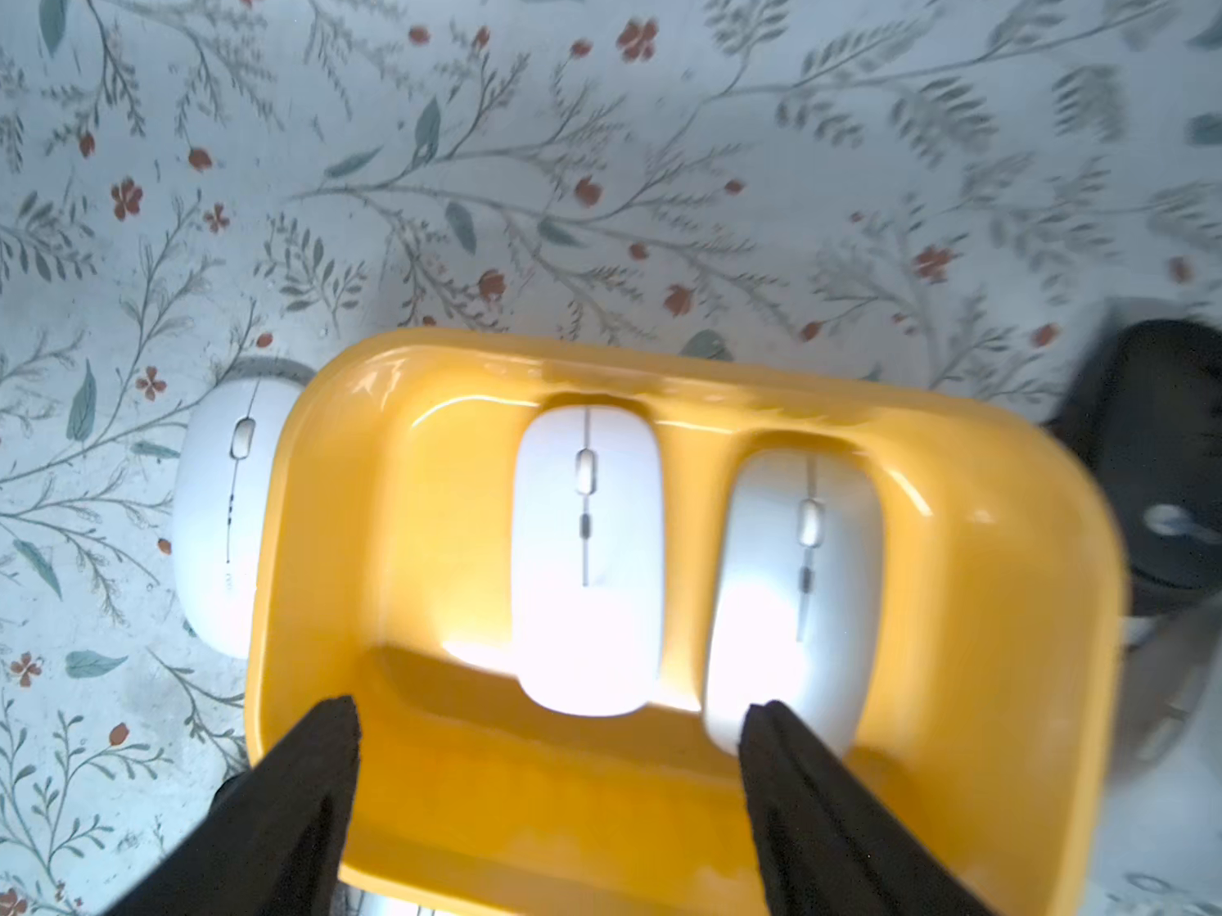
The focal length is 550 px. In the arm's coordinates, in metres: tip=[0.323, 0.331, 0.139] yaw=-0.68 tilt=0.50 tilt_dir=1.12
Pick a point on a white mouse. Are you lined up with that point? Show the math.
White mouse: pixel (583, 562)
Spot straight below the gripper: (597, 571)
Offset right in the image ≈ -0.005 m
Offset up in the image ≈ 0.003 m
Image right, in the arm's axes = (cos(yaw), sin(yaw)) = (cos(-0.68), sin(-0.68)) = (0.778, -0.629)
Image up, in the arm's axes = (-sin(yaw), cos(yaw)) = (0.629, 0.778)
Move = offset right × image right + offset up × image up = -0.005 × (0.778, -0.629) + 0.003 × (0.629, 0.778) = (-0.002, 0.005) m
New position = tip + move = (0.323, 0.331) + (-0.002, 0.005) = (0.321, 0.336) m
Length of the move = √((-0.002)² + 0.005²) = 0.005 m
Lined up (within 0.02 m)? 0.005 < 0.02, so yes
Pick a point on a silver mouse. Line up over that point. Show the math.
Silver mouse: pixel (794, 588)
Spot straight below the gripper: (597, 571)
Offset right in the image ≈ 0.069 m
Offset up in the image ≈ -0.003 m
Image right, in the arm's axes = (cos(yaw), sin(yaw)) = (cos(-0.68), sin(-0.68)) = (0.778, -0.629)
Image up, in the arm's axes = (-sin(yaw), cos(yaw)) = (0.629, 0.778)
Move = offset right × image right + offset up × image up = 0.069 × (0.778, -0.629) + (-0.003) × (0.629, 0.778) = (0.052, -0.046) m
New position = tip + move = (0.323, 0.331) + (0.052, -0.046) = (0.375, 0.285) m
Length of the move = √(0.052² + (-0.046)²) = 0.069 m
Lined up before the move (within 0.02 m)? 0.069 ≥ 0.02, so no
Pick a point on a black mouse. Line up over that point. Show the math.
Black mouse: pixel (1180, 462)
Spot straight below the gripper: (597, 571)
Offset right in the image ≈ 0.196 m
Offset up in the image ≈ 0.039 m
Image right, in the arm's axes = (cos(yaw), sin(yaw)) = (cos(-0.68), sin(-0.68)) = (0.778, -0.629)
Image up, in the arm's axes = (-sin(yaw), cos(yaw)) = (0.629, 0.778)
Move = offset right × image right + offset up × image up = 0.196 × (0.778, -0.629) + 0.039 × (0.629, 0.778) = (0.177, -0.093) m
New position = tip + move = (0.323, 0.331) + (0.177, -0.093) = (0.500, 0.238) m
Length of the move = √(0.177² + (-0.093)²) = 0.200 m
Lined up before the move (within 0.02 m)? 0.200 ≥ 0.02, so no
